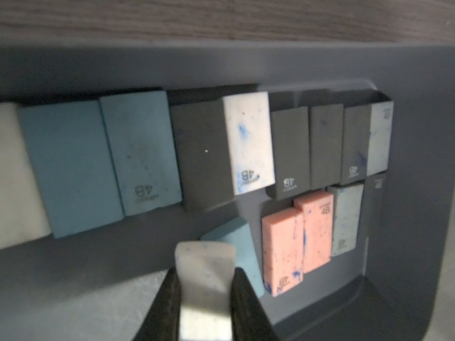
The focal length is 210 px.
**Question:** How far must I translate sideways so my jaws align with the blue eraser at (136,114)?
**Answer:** 2.5 cm left

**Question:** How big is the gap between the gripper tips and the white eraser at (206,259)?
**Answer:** Approx. 2.3 cm

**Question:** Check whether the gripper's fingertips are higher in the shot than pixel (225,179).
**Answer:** No

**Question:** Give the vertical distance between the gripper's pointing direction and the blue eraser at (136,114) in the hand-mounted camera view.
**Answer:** 6.9 cm up

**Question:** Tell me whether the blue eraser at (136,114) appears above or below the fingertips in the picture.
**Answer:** Above

